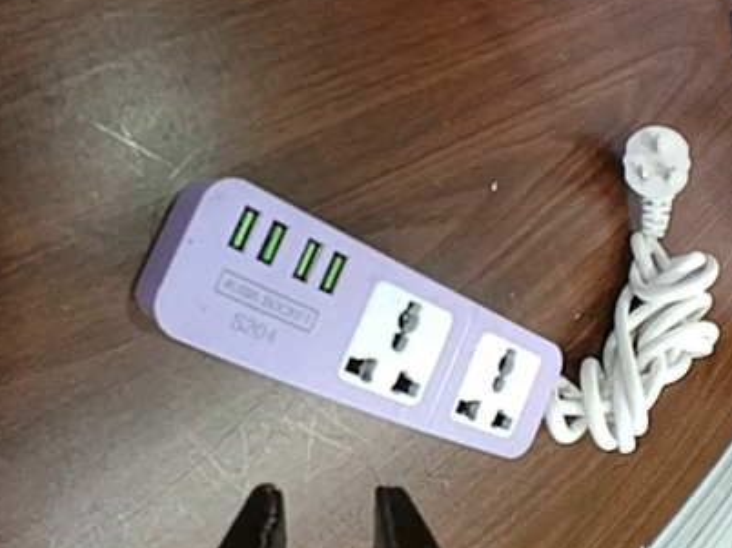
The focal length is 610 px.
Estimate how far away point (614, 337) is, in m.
0.279
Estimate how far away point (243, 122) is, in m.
0.203
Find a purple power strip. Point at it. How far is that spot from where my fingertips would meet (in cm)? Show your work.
Where the fingertips would meet: pixel (330, 513), depth ~ 9.3 cm
Purple power strip: pixel (248, 281), depth ~ 17.2 cm
Ahead = object depth - fingertip depth = 17.2 - 9.3 = 7.9 cm
Right of the fingertips ~ -2.2 cm
Down from the fingertips ~ -2.9 cm
Total distance = sqrt(ahead**2 + right**2 + down**2) = sqrt(7.9**2 + (-2.2)**2 + (-2.9)**2) = 8.7 cm
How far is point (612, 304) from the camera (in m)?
0.287
